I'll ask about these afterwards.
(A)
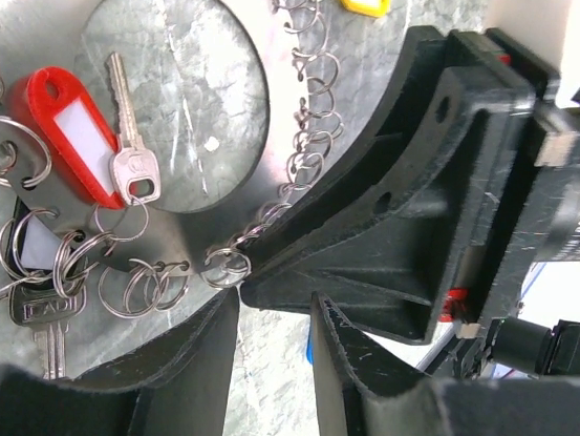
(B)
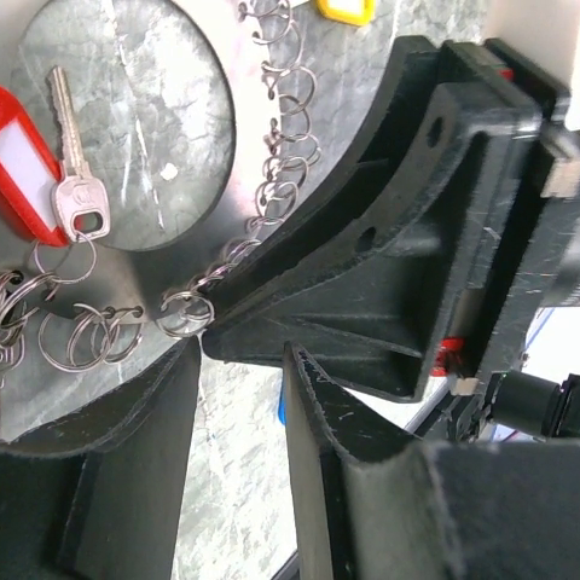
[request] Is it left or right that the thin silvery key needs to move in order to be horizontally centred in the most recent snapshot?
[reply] right
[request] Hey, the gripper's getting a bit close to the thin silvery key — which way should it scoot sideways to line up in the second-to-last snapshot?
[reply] left
